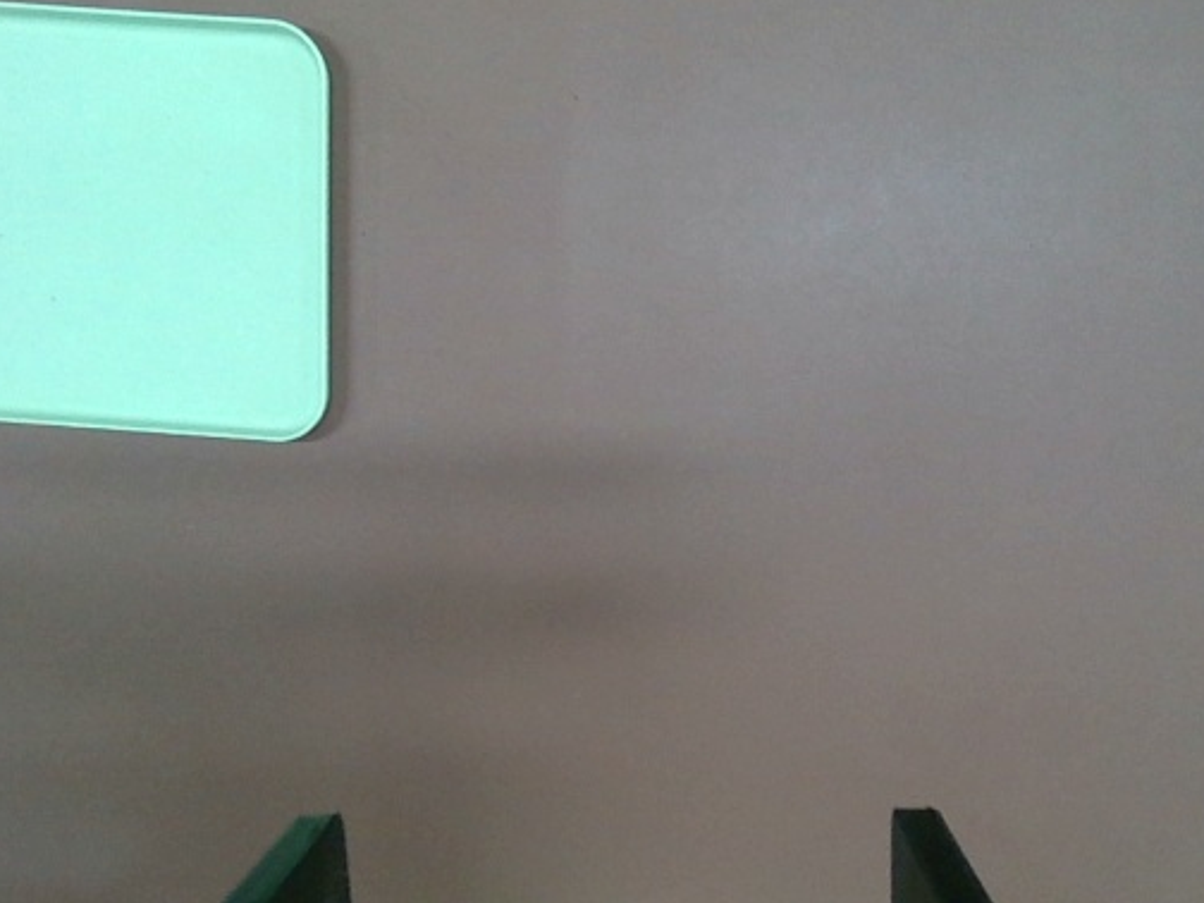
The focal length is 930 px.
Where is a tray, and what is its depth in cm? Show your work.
Position in the image: (120, 220)
Endpoints: (120, 13), (120, 428)
Size in pixels = 428 - 13 = 415 px
True size ≈ 26.7 cm
Depth = focal length · true size / size in pixels = 930 · 26.7 / 415 = 59.8 cm
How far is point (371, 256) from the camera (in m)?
0.603
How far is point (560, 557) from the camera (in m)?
0.633
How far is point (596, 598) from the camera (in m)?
0.637
